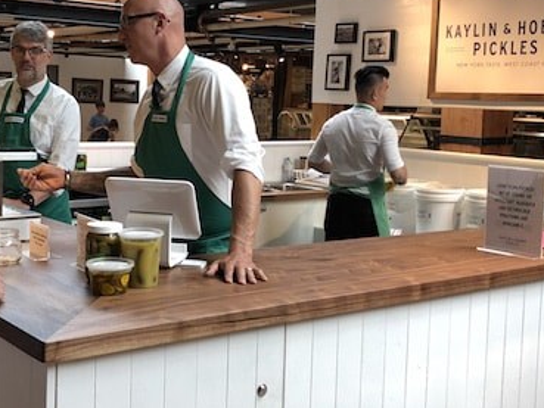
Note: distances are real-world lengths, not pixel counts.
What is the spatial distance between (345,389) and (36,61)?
240 centimetres

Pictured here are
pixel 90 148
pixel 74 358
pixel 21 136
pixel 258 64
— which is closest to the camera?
pixel 74 358

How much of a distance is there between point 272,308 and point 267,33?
939 cm

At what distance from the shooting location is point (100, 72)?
1503cm

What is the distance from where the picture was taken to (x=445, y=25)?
5672 mm

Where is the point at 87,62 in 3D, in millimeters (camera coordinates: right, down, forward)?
(-3310, -2543, 14850)

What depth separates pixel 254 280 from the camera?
7.36 feet

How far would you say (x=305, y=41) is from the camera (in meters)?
11.9

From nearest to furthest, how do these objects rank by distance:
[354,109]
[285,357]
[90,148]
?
[285,357], [354,109], [90,148]

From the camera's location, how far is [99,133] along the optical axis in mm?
12103

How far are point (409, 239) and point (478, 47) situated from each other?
9.07 ft

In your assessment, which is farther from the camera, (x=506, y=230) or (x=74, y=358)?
(x=506, y=230)

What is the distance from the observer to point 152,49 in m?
2.55

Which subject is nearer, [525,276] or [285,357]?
[285,357]

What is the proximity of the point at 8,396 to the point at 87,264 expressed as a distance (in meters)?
0.36

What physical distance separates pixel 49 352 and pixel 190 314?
360mm

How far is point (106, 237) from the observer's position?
213 cm

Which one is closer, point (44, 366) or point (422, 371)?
point (44, 366)

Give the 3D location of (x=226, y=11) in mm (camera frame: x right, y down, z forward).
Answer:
(-485, -2046, 8830)

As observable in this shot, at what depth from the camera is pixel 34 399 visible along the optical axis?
1761mm

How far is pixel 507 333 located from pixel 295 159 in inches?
183

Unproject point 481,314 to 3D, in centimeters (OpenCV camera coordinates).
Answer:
(62, 33, 256)

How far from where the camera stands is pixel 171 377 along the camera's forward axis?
189 centimetres
